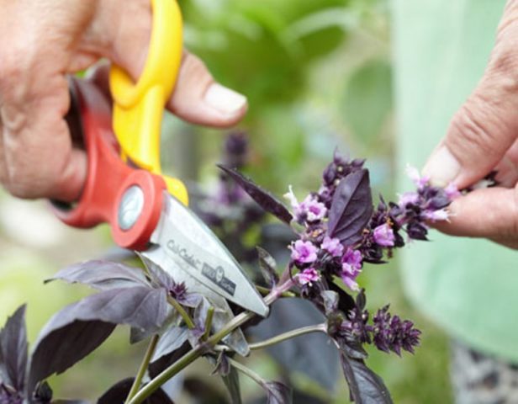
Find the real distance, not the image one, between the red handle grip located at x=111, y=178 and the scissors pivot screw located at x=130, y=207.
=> 43 mm
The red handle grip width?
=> 49 mm
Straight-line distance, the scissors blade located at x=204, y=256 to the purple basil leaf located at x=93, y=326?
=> 67 mm
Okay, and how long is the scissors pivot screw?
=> 19 mm
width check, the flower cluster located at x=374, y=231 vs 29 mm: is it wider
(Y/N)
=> Y
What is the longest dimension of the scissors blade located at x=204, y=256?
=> 54 mm
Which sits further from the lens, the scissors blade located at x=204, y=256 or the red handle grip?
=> the red handle grip
